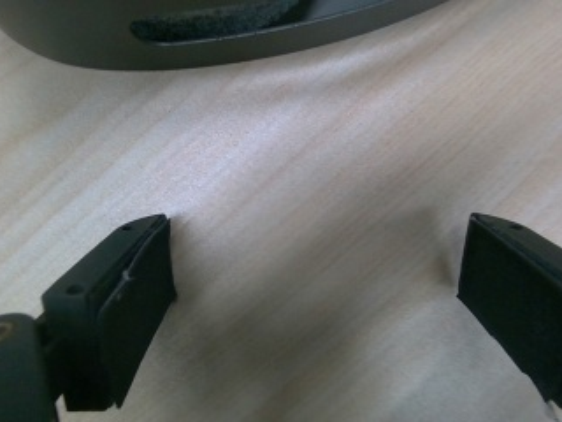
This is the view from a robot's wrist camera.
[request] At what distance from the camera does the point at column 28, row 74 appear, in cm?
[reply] approximately 10.2 centimetres
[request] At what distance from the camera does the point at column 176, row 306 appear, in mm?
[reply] approximately 102 millimetres
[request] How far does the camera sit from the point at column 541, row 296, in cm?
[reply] approximately 6.8 centimetres
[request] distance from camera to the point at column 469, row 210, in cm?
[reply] approximately 10.7 centimetres
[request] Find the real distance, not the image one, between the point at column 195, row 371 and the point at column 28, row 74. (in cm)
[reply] approximately 9.2 centimetres
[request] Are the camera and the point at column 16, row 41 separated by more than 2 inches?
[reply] yes
